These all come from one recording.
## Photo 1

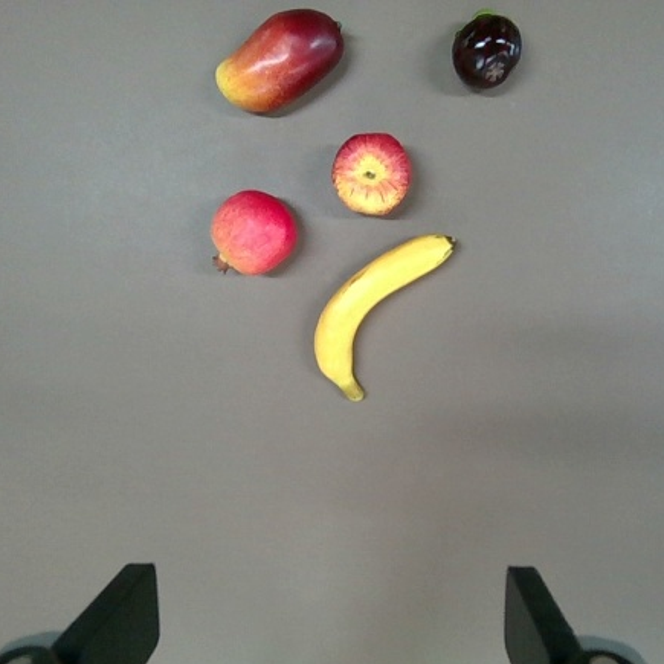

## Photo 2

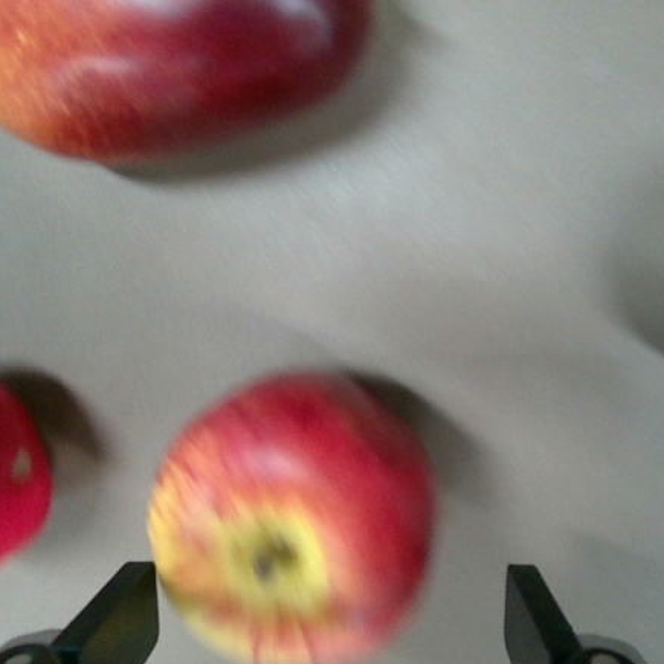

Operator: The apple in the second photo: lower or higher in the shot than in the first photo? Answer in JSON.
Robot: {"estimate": "lower"}
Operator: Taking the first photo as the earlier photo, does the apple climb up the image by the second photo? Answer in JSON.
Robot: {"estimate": "no"}
